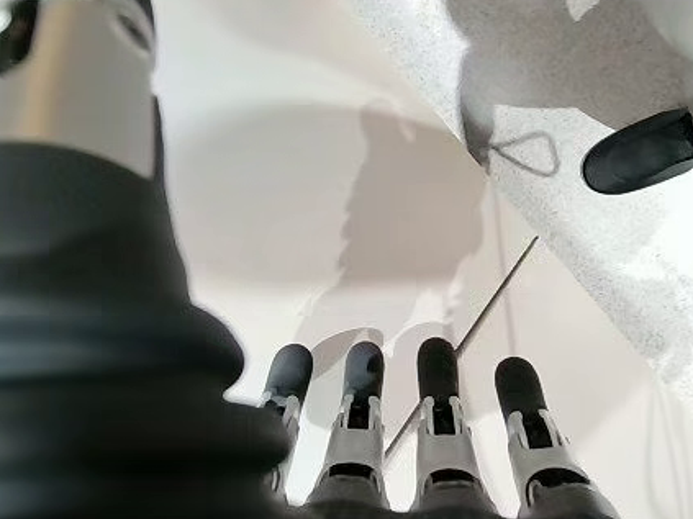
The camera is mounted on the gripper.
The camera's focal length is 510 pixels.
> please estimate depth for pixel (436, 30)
It's roughly 57.3 centimeters from the lens.
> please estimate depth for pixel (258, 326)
It's roughly 15.4 centimeters from the lens.
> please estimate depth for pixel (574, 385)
It's roughly 31.2 centimeters from the lens.
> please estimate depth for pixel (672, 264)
It's roughly 52.5 centimeters from the lens.
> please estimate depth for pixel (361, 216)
It's roughly 25.1 centimeters from the lens.
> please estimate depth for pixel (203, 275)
It's roughly 15.1 centimeters from the lens.
